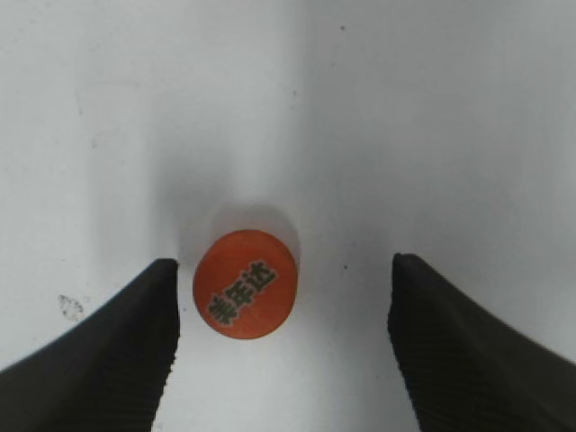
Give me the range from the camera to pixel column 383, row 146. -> Measured from the camera, pixel column 383, row 146 is 11.9 centimetres away.
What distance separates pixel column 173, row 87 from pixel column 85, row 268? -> Pixel column 85, row 268 lies at a distance from pixel column 173, row 87 of about 6.0 centimetres.
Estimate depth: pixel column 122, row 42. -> The camera is separated from pixel column 122, row 42 by 11.9 centimetres.
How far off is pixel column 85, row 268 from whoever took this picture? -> In this image, the depth of pixel column 85, row 268 is roughly 13.3 centimetres.
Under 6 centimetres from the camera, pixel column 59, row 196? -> No.
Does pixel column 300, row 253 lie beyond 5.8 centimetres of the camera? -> Yes.
